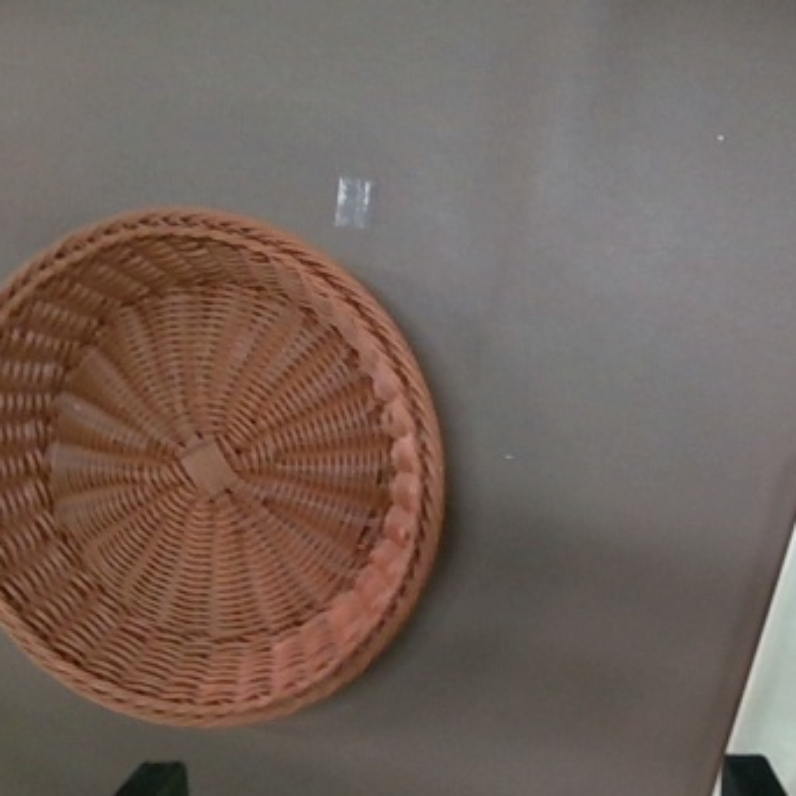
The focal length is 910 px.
the reddish-brown wicker basket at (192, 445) lateral offset from the fingertips - 184 mm to the left
fingertips to the reddish-brown wicker basket along approach axis - 392 mm
